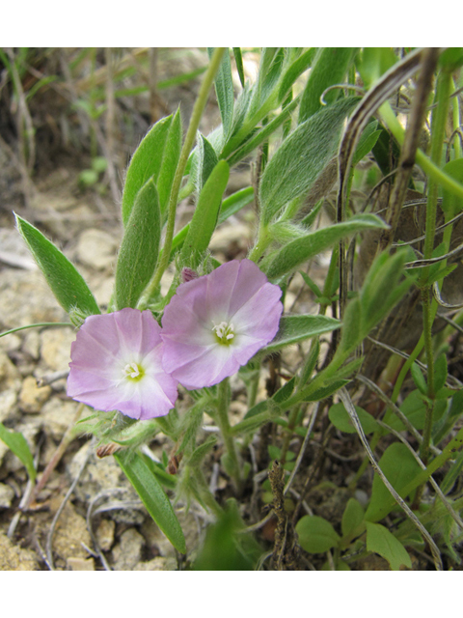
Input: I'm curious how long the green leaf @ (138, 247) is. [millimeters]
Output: 27 mm
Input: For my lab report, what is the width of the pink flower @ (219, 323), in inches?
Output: 1.1 in
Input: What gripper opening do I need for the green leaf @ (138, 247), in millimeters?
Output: 8 mm
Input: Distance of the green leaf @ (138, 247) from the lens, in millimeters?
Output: 150 mm
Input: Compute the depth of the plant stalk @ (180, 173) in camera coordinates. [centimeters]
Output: 14.4 cm
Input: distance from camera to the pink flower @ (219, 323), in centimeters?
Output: 15.7 cm
